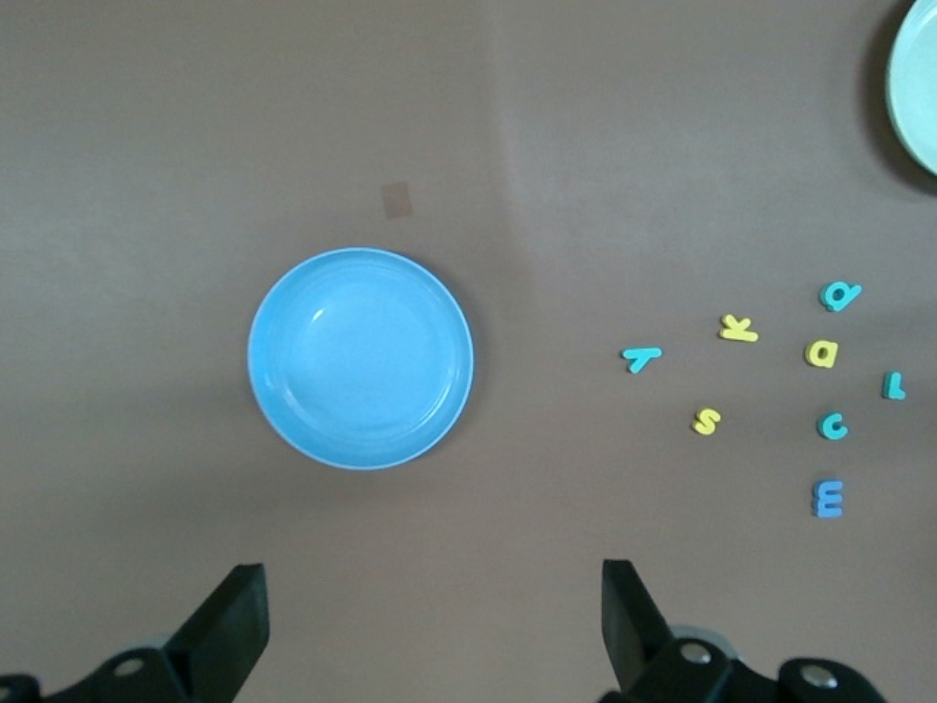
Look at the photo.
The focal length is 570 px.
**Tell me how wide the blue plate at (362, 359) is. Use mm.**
Edge to edge, the blue plate at (362, 359) spans 197 millimetres.

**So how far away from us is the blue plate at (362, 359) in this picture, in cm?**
The z-distance from the camera to the blue plate at (362, 359) is 52.0 centimetres.

